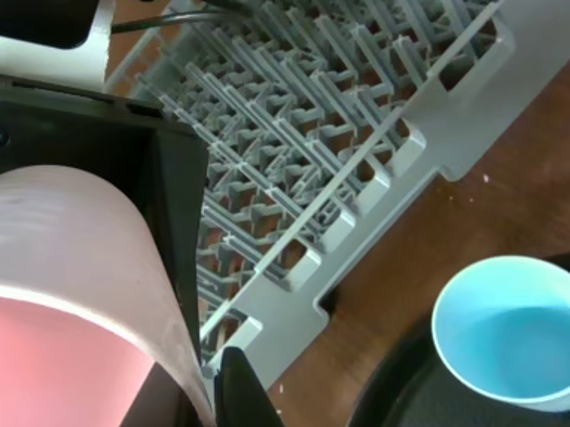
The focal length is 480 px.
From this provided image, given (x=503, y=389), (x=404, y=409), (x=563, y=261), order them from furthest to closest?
(x=404, y=409)
(x=563, y=261)
(x=503, y=389)

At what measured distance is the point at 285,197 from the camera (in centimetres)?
49.0

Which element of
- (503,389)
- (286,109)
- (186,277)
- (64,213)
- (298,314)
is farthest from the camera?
(286,109)

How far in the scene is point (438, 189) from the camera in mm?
435

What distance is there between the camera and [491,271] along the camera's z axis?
29.3 cm

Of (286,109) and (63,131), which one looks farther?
(286,109)

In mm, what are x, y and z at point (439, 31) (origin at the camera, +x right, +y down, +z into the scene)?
(148, -177, 492)

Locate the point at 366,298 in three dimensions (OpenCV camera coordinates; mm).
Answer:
(66, 70, 423)

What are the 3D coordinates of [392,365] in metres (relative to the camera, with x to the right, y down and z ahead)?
(0.074, 0.108, 0.366)

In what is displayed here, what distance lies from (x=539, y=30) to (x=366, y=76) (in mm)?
172

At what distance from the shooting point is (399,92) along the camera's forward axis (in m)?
0.495

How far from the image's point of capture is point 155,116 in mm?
167

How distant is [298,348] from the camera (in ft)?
1.393

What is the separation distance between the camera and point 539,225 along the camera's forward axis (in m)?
0.379

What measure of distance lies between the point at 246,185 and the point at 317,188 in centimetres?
9.1

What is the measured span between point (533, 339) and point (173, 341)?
295 millimetres

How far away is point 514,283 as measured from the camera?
297 millimetres

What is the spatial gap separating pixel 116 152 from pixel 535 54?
0.367 meters

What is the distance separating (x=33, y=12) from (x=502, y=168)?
0.375 m

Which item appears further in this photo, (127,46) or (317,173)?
(127,46)

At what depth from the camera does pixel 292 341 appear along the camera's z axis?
0.417 metres

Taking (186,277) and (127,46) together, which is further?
(127,46)

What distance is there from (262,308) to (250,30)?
43.5 cm
